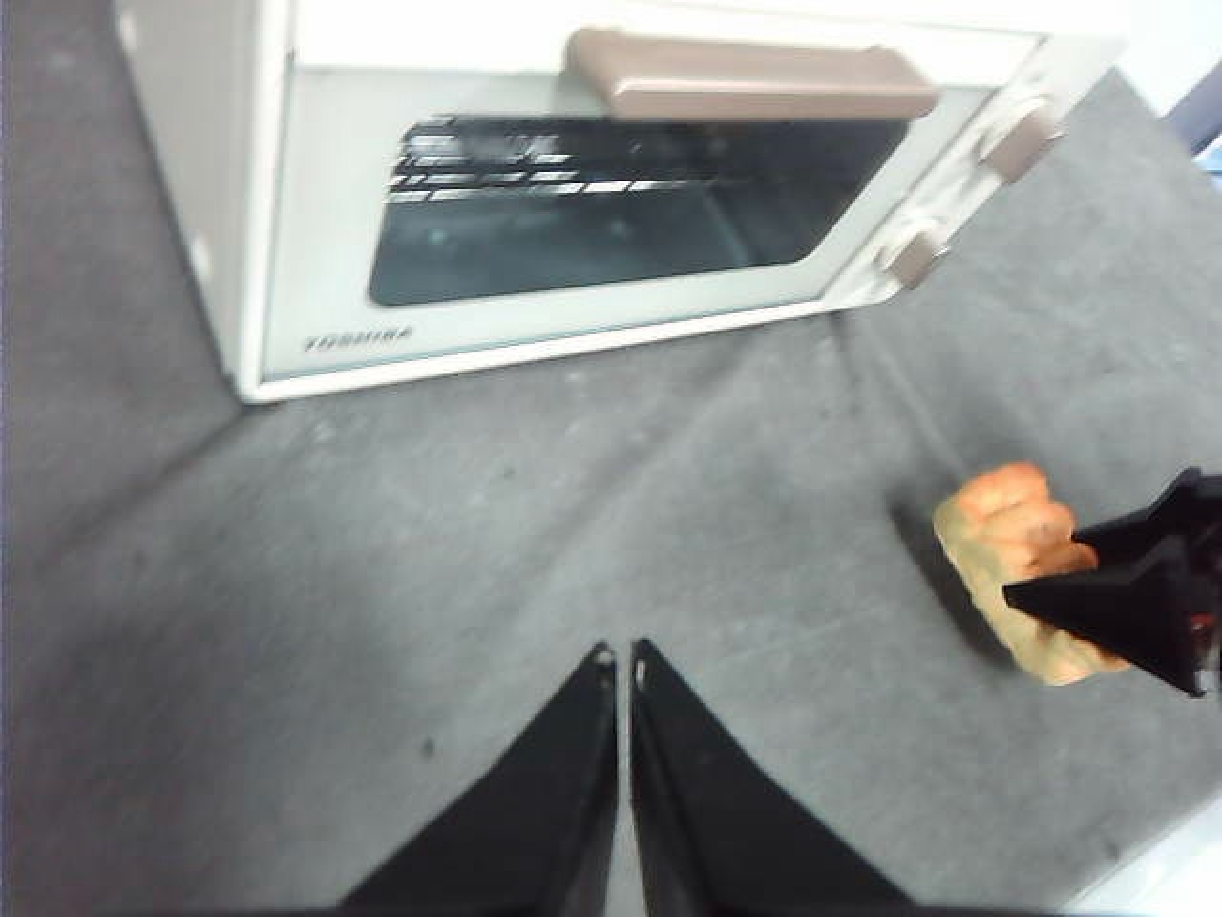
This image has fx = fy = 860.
The handle is at a depth of 0.24 m.
